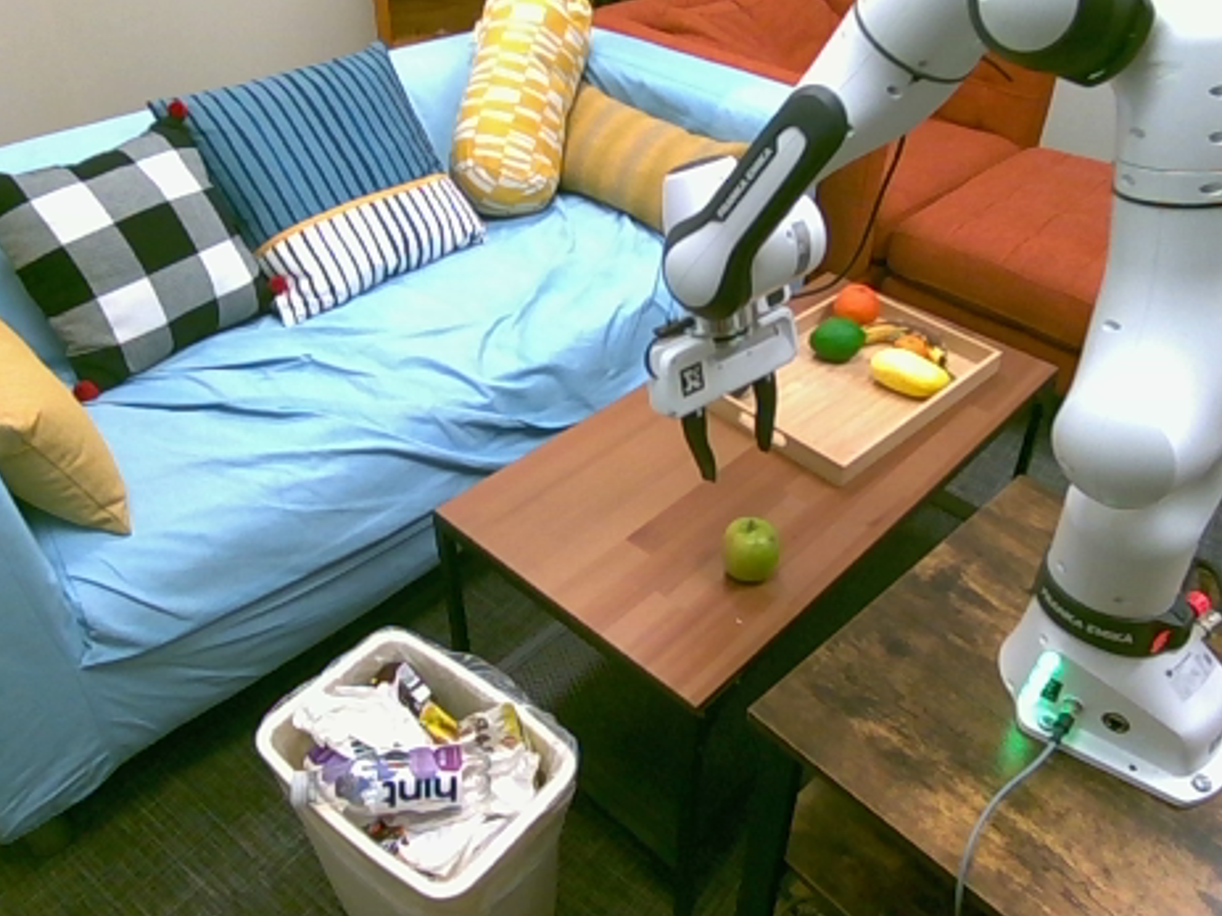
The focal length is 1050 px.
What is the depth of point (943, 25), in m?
0.793
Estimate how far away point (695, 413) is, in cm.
114.8
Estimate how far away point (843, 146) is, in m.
0.867
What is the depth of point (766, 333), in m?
1.186
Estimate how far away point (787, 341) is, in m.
1.206
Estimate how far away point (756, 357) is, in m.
1.179
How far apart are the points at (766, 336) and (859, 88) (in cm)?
38.8
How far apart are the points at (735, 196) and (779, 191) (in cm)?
4.6
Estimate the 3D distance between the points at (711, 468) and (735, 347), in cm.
13.9
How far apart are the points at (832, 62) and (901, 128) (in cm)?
8.0
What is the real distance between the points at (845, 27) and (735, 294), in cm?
24.9
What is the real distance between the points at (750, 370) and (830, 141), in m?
0.367
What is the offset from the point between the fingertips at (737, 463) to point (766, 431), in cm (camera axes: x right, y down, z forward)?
3.4, -3.7, 0.4
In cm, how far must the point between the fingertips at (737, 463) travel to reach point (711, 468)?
5.3
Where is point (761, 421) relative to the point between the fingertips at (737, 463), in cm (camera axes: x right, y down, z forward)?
2.8, -4.9, 0.5
